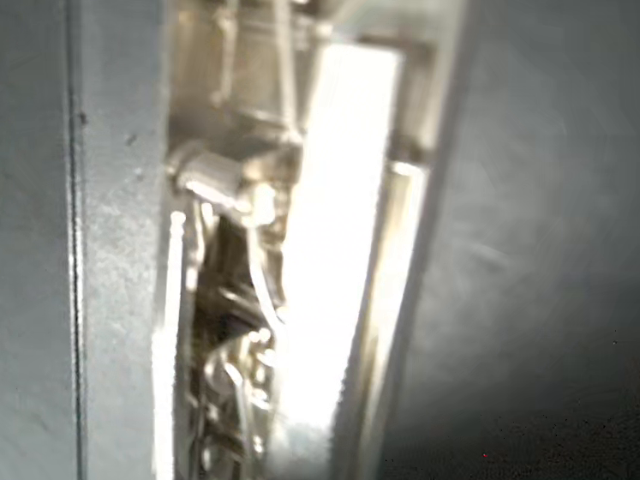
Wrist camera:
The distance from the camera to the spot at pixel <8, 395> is 11.6 centimetres.
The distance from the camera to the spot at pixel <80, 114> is 8.2 centimetres.
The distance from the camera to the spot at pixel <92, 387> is 10.2 centimetres.
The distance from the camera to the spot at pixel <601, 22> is 5.3 centimetres.
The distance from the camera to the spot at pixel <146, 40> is 7.2 centimetres.
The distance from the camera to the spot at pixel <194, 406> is 8.7 centimetres.
